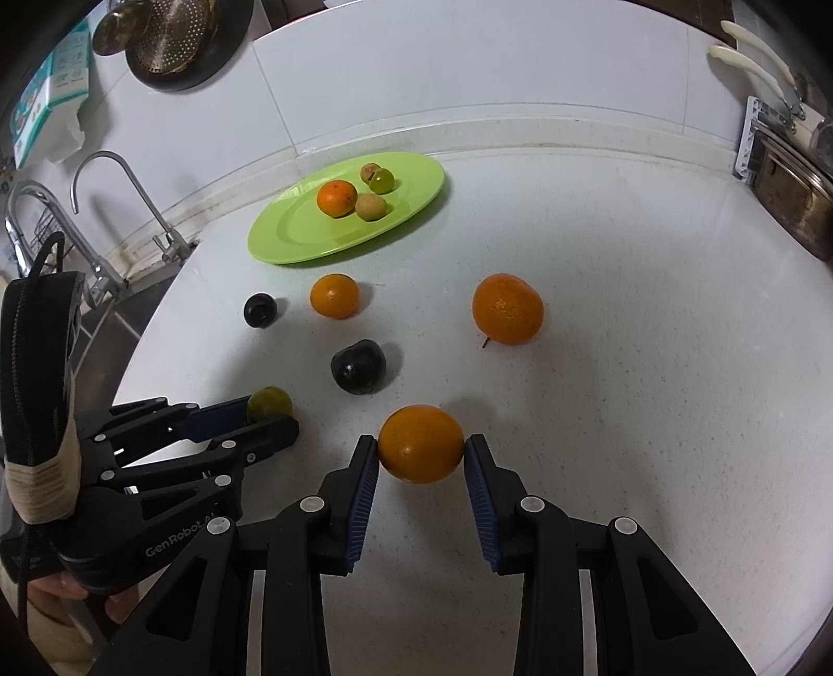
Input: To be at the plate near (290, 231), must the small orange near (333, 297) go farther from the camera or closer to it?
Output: farther
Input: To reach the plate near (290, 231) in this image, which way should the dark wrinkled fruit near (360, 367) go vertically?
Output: up
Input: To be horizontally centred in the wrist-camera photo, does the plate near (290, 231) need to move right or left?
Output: right
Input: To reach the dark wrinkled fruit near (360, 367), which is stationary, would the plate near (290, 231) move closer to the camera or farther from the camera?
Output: closer
